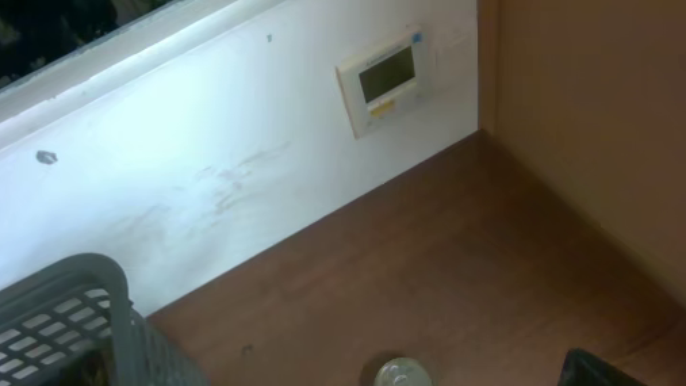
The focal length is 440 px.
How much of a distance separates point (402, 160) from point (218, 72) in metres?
0.358

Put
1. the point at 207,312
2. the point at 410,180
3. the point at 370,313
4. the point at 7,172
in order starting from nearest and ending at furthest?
the point at 7,172 → the point at 370,313 → the point at 207,312 → the point at 410,180

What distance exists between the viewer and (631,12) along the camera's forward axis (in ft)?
1.371

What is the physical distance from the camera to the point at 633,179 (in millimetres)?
520

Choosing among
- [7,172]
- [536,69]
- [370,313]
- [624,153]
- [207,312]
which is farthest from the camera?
[207,312]

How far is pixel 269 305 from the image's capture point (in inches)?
26.46

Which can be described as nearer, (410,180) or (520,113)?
(520,113)

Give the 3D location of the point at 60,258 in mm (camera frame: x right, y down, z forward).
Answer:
(-366, 84, 557)

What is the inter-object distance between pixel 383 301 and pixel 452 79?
1.134 feet

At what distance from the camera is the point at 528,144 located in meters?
0.682

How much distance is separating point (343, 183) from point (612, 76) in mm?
391

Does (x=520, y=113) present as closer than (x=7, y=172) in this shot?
No

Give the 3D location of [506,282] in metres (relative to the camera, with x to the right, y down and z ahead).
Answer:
(0.229, 0.125, 0.612)

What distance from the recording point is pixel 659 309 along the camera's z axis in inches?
21.53

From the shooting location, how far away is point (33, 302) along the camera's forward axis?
44.2 centimetres

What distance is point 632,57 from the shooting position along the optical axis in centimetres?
44.2

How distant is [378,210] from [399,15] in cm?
31.0

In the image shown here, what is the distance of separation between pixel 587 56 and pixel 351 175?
360 millimetres

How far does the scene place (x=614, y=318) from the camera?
0.552m

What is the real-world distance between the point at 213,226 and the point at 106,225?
143mm

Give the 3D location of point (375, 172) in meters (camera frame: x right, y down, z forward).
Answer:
(0.054, -0.033, 0.735)

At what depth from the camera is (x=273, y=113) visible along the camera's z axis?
56.0 cm

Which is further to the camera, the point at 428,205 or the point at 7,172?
the point at 428,205
